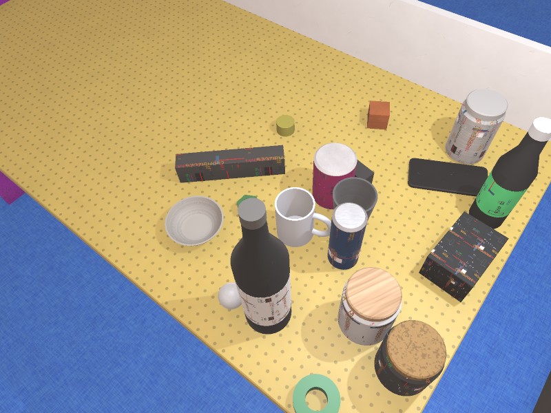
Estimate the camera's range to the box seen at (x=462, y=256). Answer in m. 0.69 m
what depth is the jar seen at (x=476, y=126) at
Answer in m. 0.78 m
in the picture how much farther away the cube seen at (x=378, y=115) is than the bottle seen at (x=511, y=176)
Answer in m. 0.23 m
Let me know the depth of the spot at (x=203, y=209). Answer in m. 0.82 m
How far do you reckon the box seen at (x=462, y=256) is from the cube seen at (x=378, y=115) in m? 0.35 m
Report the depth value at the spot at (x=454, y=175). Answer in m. 0.84 m
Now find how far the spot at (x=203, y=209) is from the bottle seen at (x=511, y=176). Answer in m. 0.52 m
